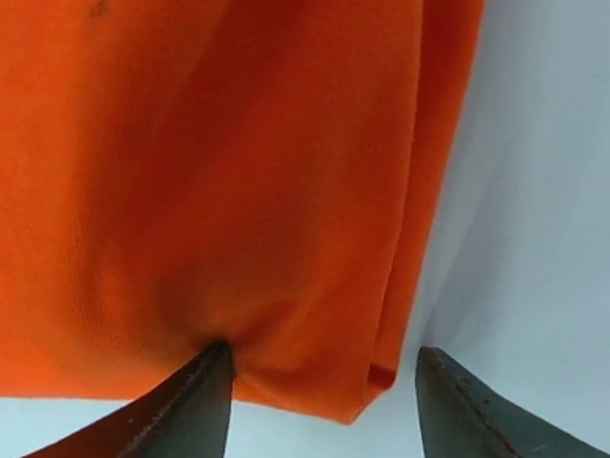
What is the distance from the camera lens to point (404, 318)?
13.9cm

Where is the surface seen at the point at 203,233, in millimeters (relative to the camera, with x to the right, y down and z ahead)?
(-21, 1, 127)

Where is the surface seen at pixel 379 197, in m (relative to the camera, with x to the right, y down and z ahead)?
(0.015, -0.006, 0.123)

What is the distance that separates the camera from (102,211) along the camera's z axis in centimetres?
12.2

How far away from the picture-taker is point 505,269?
139mm

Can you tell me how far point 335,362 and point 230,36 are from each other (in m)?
0.072

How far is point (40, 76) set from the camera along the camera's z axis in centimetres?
11.2

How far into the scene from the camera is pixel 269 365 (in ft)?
0.468

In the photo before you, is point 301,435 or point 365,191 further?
point 301,435

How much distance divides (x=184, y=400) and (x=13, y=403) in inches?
4.16

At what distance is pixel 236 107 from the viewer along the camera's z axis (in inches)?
4.65

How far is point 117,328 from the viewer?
13.2cm

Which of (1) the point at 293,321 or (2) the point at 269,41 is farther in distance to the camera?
(1) the point at 293,321

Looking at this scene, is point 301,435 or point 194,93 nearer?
point 194,93

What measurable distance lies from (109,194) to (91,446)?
2.07 inches

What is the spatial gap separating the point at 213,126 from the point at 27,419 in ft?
0.397

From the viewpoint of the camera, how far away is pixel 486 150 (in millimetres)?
130

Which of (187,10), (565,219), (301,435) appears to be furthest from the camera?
(301,435)

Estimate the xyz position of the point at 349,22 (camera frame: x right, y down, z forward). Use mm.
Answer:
(8, -35, 109)

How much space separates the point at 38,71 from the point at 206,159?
0.033m

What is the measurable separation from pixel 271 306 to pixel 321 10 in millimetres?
60

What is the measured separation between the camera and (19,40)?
0.110 m

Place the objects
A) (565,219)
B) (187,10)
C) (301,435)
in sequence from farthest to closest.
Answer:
(301,435) → (565,219) → (187,10)
